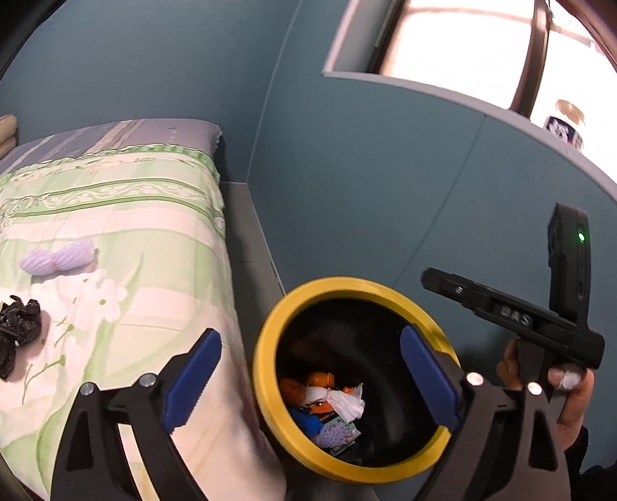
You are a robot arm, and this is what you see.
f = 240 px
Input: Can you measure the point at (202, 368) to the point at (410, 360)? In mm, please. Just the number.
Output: 94
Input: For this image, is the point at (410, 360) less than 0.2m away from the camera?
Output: yes
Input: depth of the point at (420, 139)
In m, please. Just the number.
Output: 0.397
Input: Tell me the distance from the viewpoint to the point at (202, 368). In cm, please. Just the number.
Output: 8.7
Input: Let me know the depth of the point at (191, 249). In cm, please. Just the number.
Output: 33.6
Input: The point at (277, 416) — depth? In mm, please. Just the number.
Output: 170
